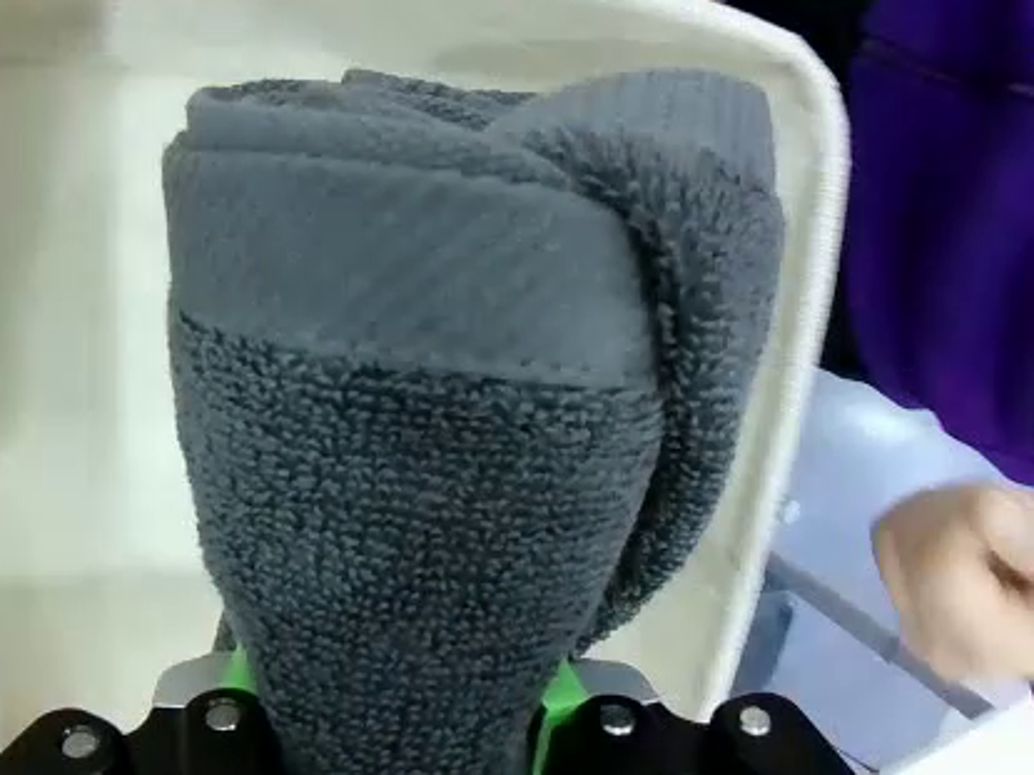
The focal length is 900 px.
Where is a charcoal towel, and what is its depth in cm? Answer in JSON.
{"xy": [469, 315], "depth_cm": 8.5}
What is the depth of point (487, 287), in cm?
8.5
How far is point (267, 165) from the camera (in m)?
0.09
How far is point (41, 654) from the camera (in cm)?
28.9
